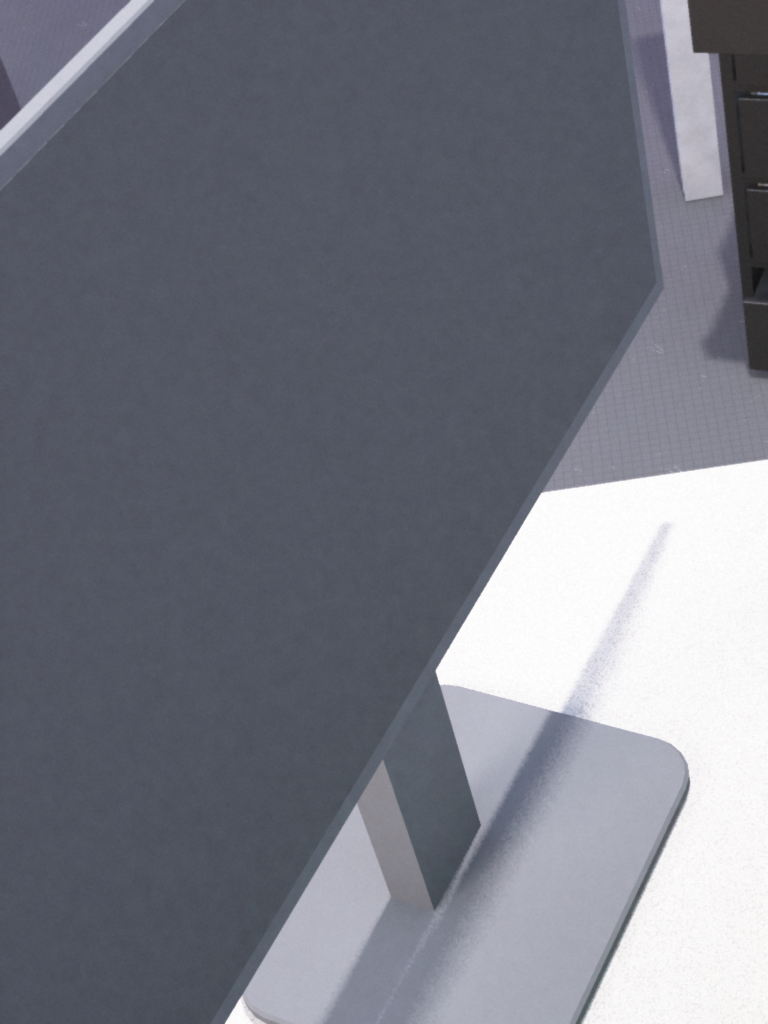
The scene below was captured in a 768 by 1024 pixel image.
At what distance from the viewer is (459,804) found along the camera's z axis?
93.9cm

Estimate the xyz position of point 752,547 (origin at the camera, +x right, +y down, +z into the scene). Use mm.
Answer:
(212, 20, 1080)

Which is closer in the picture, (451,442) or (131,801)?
(131,801)

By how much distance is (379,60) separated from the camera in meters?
0.712

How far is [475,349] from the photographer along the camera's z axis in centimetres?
83.3

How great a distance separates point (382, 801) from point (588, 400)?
23.4cm

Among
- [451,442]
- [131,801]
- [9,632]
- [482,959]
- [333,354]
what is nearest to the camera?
[9,632]

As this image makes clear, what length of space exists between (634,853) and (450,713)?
14.0 centimetres

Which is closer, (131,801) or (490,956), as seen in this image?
(131,801)

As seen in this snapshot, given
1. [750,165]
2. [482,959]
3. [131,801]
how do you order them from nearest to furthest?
[131,801]
[482,959]
[750,165]

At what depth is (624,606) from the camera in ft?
3.505

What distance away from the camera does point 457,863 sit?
95.1cm

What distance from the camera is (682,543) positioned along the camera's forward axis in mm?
1094

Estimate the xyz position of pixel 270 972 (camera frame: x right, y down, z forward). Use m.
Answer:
(-0.056, 0.229, 0.932)

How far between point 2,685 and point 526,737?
0.467 metres

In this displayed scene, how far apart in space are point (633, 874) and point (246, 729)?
288 millimetres

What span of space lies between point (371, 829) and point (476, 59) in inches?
14.46

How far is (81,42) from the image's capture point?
3.653 m

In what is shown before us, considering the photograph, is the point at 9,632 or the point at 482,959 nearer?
the point at 9,632

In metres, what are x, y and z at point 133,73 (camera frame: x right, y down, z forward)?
(-0.078, -0.136, 0.583)

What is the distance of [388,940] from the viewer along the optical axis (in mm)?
930

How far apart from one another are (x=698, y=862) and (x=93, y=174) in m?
0.518

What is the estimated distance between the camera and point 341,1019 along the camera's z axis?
0.904 meters
